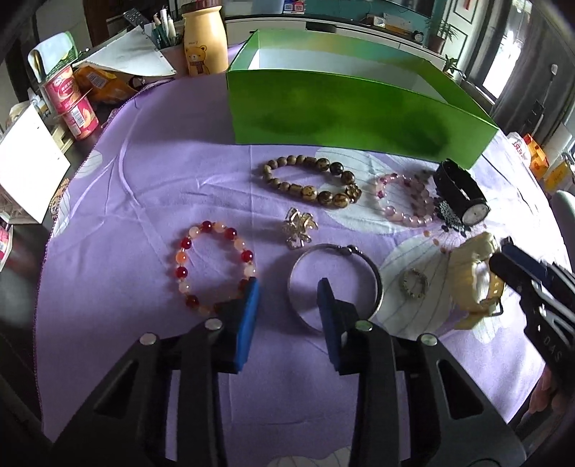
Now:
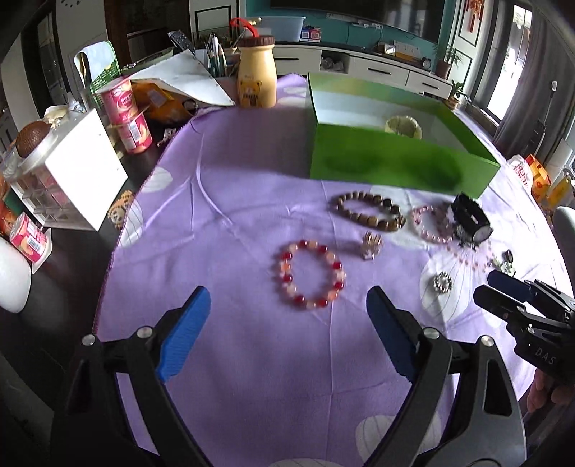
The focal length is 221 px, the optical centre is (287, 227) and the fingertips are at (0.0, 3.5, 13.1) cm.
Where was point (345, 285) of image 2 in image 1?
[255, 284]
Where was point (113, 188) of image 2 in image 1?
[55, 178]
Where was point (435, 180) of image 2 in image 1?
[410, 142]
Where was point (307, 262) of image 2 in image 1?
[210, 252]
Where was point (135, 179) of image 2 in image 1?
[76, 166]
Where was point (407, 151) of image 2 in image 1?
[366, 99]
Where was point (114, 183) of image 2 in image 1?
[55, 173]
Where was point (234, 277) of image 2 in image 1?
[130, 269]
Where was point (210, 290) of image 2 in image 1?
[107, 283]
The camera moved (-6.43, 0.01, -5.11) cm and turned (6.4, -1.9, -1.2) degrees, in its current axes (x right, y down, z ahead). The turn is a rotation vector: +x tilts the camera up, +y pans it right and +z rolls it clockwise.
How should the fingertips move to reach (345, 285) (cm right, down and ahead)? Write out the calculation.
Match in image 1: (255, 284)
Lens distortion: small
With the camera's turn undone = (255, 284) rotated by (-6.4, 1.9, 1.2) degrees = (260, 310)
Shift in x = 260 - 345 = -85 px
Pixels from centre = 260 - 287 = -27 px
Depth = (focal length · move right - pixels from centre · move ahead) / shift = (221 · (-6.43) - (-27) · (-5.11)) / (-85) = (-1421.03 - 137.97) / (-85) = -1559 / (-85) = 18.3 cm
Right of the camera ≈ 5.0 cm
Down from the camera ≈ 5.0 cm
Offset = (right, down, depth) - fingertips = (5.0, 5.0, 18.3) - (0.0, 3.5, 13.1) = (5.0, 1.5, 5.2) cm
Between the fingers? no
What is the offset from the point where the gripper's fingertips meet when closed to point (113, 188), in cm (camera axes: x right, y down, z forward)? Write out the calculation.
Match in image 1: (55, 178)
Lens distortion: too large to triangulate
Estimated depth ≈ 22.4 cm
Right of the camera ≈ -23.3 cm
Down from the camera ≈ -5.3 cm
Offset = (right, down, depth) - fingertips = (-23.3, -5.3, 22.4) - (0.0, 3.5, 13.1) = (-23.3, -8.8, 9.3) cm
Between the fingers? no
